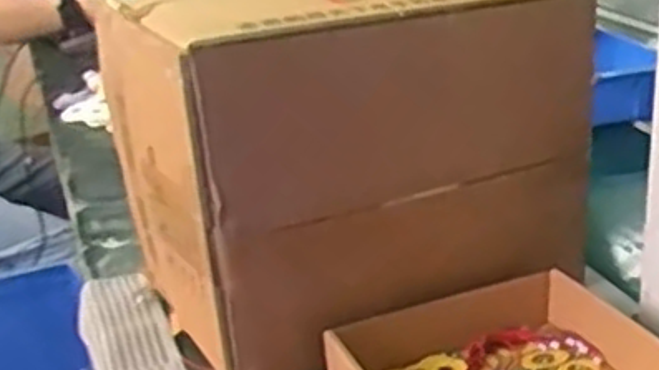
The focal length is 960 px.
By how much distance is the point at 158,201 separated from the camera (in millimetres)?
770

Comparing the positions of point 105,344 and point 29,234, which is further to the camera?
point 29,234

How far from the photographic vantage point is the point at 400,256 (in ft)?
2.494

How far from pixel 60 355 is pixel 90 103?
406 mm

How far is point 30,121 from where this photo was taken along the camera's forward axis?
2.001 metres

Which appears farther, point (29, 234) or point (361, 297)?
point (29, 234)

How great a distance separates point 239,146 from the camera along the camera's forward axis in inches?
26.83

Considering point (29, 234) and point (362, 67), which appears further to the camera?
point (29, 234)

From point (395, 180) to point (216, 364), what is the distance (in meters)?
0.201

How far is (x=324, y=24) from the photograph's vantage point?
69.7 cm

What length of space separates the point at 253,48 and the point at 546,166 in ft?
0.877

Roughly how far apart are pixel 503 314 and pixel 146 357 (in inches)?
11.58

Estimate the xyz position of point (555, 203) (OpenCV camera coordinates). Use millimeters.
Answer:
(195, 14, 814)

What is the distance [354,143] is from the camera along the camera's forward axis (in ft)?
2.322

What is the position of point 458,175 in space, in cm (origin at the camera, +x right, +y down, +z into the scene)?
(10.3, -0.8, 76.1)

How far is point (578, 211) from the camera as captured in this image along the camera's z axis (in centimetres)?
83.0

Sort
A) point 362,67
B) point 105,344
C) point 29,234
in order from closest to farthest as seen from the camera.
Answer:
point 362,67, point 105,344, point 29,234

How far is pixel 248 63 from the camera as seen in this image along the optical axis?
68.2 centimetres

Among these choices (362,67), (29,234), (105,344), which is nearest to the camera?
(362,67)

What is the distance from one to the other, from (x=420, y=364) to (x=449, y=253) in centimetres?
9.6

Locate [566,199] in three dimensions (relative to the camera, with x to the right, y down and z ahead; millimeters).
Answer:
(206, 12, 820)

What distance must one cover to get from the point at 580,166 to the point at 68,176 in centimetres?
72.2

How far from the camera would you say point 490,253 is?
2.623ft
